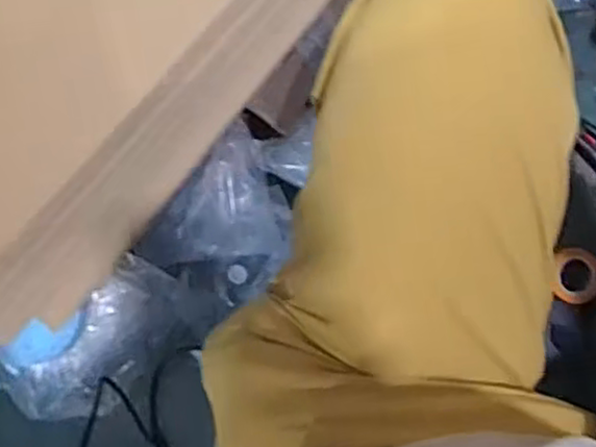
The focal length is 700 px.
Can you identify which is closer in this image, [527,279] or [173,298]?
[527,279]

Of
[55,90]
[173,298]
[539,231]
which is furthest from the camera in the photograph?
[173,298]

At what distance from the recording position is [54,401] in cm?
75.6

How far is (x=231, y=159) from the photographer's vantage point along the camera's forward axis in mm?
760

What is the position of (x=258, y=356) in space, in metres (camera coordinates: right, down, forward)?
(-0.020, 0.078, 0.451)

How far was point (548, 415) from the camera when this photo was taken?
41.5 centimetres

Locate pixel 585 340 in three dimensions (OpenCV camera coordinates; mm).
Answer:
(330, 132, 789)

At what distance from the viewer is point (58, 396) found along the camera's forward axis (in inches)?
29.80

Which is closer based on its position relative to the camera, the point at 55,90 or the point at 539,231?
the point at 539,231

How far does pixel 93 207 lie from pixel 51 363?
0.315m

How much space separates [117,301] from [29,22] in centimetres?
34.4

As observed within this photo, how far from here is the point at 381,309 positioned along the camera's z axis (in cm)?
40.5

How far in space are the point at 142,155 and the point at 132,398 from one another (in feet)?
1.388

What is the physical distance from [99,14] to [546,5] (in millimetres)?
303

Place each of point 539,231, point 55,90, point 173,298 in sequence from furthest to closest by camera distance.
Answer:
point 173,298, point 55,90, point 539,231

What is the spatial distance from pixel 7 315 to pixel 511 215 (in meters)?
0.315

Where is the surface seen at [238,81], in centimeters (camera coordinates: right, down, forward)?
(-4.0, -10.0, 48.9)

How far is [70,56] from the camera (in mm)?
487

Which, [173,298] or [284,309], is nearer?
[284,309]

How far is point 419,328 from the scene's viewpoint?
40.6 centimetres

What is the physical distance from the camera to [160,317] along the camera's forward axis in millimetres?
785

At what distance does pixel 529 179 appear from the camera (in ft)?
1.298

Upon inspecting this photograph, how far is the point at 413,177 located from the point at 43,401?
0.518 metres
